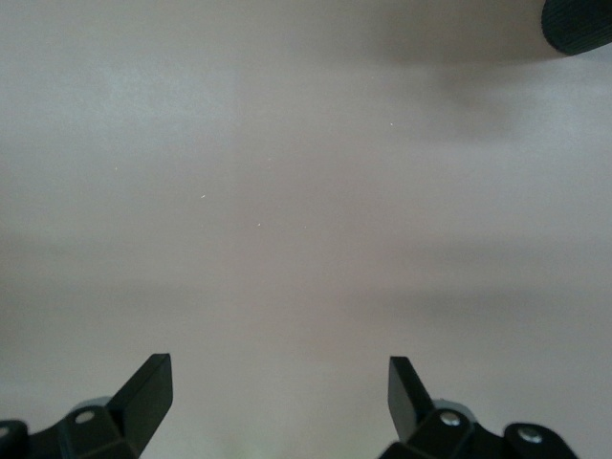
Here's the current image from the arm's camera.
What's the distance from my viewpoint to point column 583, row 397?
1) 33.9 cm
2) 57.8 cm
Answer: 2
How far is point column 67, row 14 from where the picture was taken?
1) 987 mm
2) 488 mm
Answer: 2
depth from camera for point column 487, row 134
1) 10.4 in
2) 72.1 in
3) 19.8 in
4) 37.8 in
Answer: 3
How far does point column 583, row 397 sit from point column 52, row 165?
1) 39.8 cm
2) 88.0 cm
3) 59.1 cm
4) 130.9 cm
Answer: 2
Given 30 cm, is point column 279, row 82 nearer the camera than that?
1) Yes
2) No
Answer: 2
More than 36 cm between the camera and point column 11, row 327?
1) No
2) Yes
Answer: 2
